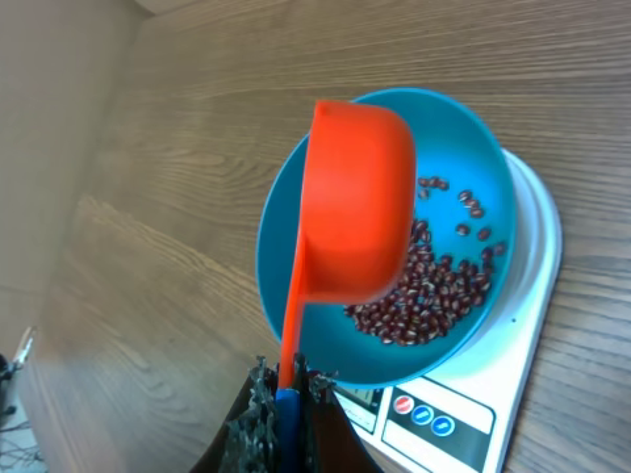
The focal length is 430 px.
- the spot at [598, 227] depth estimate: 25 cm
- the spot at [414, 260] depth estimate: 28 cm
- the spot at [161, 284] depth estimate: 56 cm
